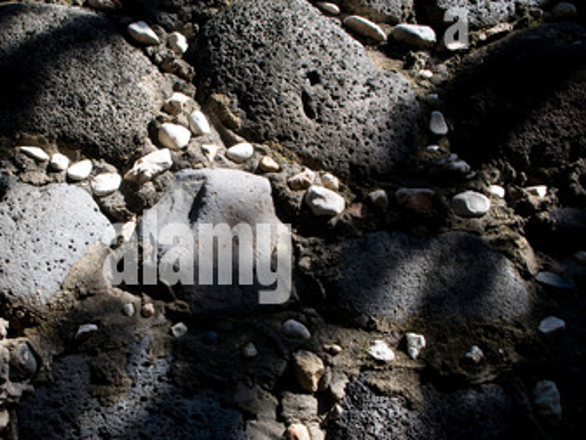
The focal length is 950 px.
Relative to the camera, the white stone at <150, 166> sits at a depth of ninety-four centimetres.
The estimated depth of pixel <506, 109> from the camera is one hundred centimetres.
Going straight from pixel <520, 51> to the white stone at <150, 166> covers forty-three centimetres.
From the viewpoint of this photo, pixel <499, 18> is one hundred ten centimetres away.
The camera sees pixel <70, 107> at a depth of ninety-six centimetres.
